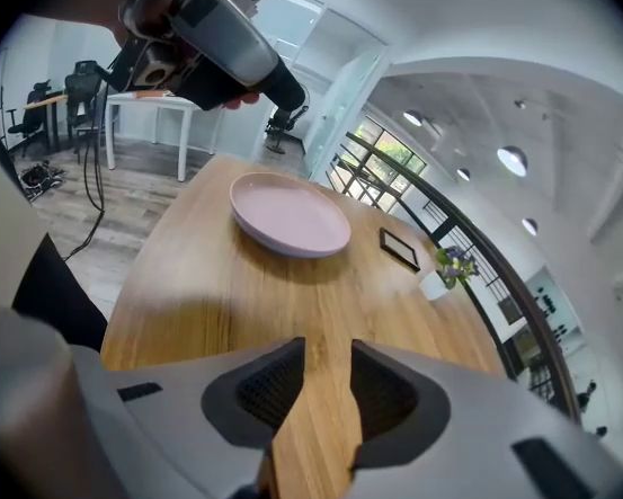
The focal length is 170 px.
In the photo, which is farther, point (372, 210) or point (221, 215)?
point (372, 210)

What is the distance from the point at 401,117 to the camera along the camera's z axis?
3691 millimetres

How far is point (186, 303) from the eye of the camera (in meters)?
0.168

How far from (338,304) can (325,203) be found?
10.27 inches

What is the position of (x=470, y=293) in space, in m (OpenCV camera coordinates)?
(0.778, 0.208, 0.620)

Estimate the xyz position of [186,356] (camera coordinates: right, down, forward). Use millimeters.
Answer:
(-126, 103, 132)

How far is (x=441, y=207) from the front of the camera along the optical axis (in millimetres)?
859

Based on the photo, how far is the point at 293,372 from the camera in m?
0.092

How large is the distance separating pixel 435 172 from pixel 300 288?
7330mm

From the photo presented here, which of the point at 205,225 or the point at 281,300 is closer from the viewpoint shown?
the point at 281,300

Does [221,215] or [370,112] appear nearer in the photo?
[221,215]

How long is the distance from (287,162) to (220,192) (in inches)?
123.37

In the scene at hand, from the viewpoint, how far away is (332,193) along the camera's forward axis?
57.9 cm

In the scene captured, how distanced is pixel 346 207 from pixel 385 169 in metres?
6.064

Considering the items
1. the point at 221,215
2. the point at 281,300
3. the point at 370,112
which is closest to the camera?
the point at 281,300

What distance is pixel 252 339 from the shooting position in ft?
0.569

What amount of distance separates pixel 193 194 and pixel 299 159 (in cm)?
369.6

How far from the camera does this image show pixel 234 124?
1935 mm

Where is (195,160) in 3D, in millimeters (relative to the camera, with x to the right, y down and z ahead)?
(-1467, -1124, 1833)

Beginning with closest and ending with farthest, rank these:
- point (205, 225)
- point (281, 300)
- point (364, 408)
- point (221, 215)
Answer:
1. point (364, 408)
2. point (281, 300)
3. point (205, 225)
4. point (221, 215)

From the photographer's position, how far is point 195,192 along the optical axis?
0.977 ft

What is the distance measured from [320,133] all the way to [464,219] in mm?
2875

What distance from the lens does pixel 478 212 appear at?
3.925 m
